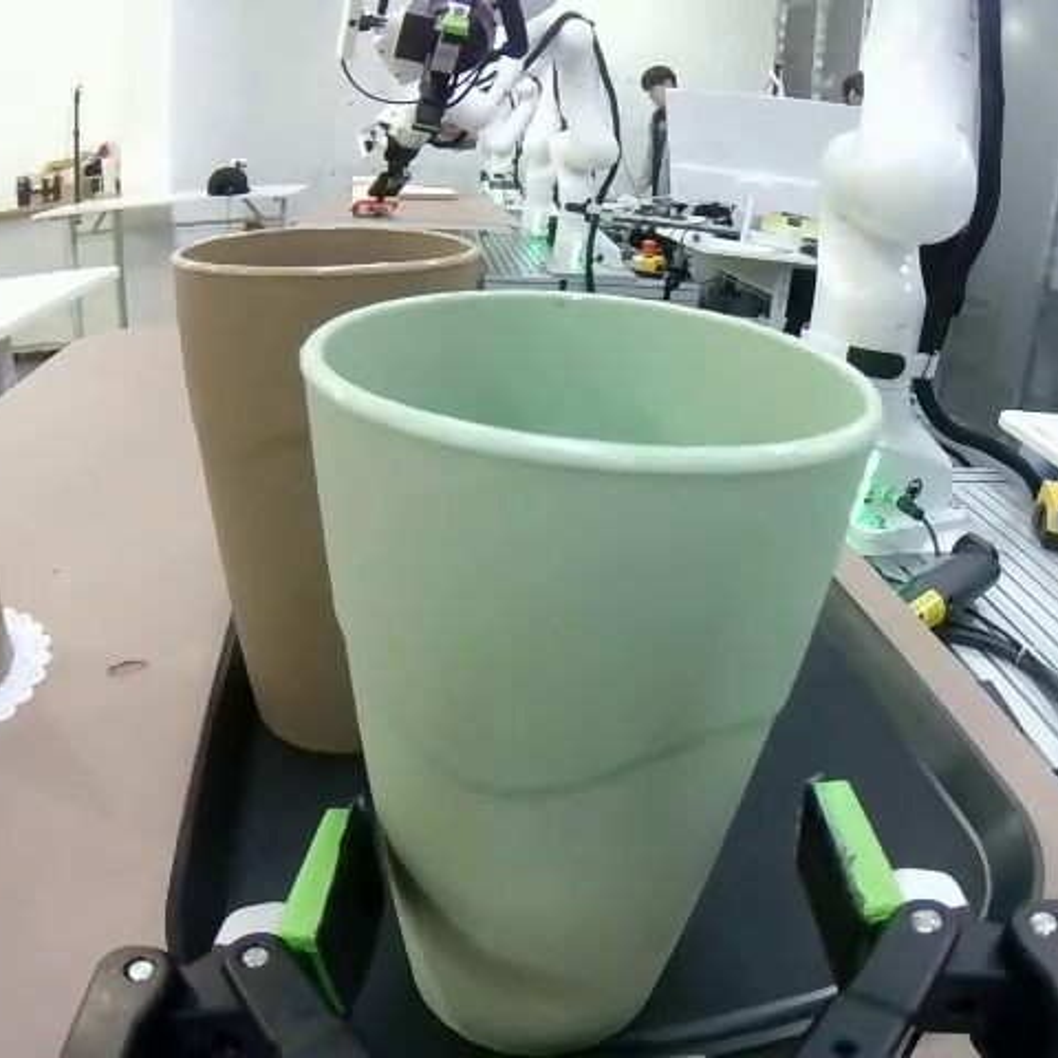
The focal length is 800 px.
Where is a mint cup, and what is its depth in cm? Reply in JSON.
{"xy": [587, 664], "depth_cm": 9.5}
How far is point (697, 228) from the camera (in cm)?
240.6
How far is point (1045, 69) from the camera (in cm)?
266.3
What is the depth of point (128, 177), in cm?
300.2
